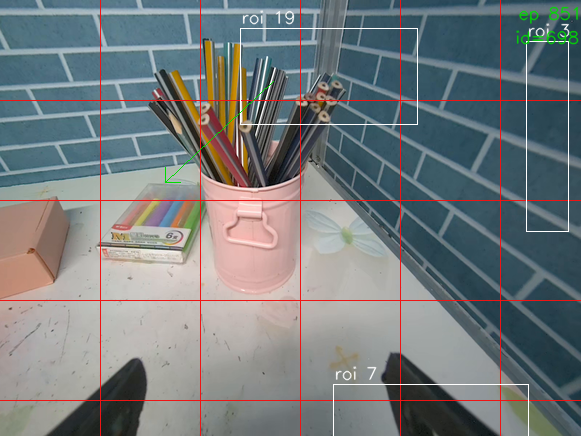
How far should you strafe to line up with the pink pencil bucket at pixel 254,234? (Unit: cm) left by 0.4
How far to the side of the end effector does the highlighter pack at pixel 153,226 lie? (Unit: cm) left by 13.3
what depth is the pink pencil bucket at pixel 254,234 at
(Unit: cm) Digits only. 20.5
